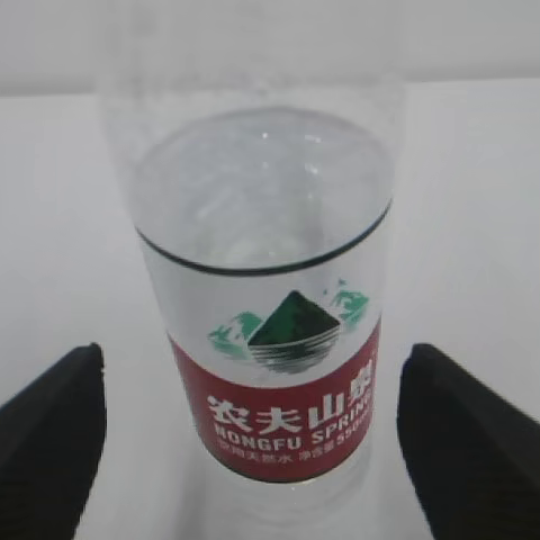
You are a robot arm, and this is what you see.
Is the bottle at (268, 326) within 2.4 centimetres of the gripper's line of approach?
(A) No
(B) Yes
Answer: B
